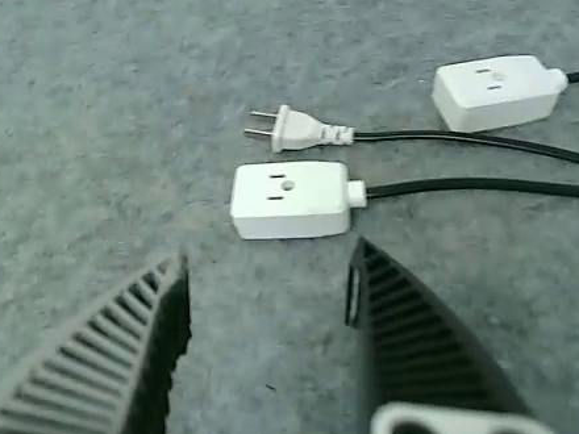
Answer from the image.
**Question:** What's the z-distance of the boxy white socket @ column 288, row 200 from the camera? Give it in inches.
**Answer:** 10.1 inches

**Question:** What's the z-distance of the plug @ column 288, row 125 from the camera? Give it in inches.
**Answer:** 11.7 inches

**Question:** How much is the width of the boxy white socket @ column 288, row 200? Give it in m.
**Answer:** 0.034 meters

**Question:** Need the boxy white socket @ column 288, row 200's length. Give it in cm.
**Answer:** 5.9 centimeters

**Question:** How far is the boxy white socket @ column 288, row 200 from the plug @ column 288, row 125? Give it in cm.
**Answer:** 5.5 centimeters

